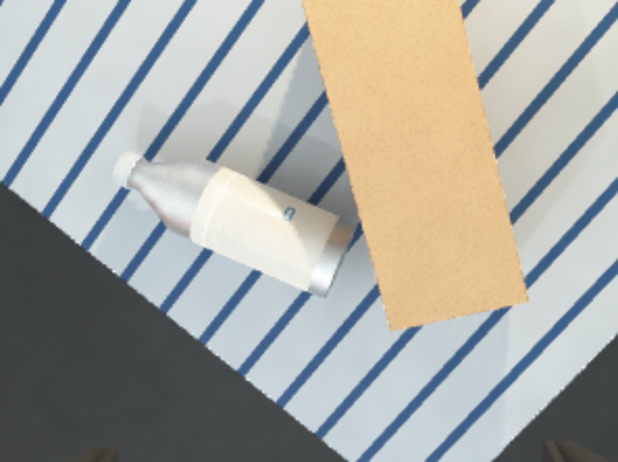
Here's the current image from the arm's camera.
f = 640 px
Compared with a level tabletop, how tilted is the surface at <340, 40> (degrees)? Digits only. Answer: 0
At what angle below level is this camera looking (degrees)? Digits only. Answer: 74
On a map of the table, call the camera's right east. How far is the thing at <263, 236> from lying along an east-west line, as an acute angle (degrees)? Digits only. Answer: 21
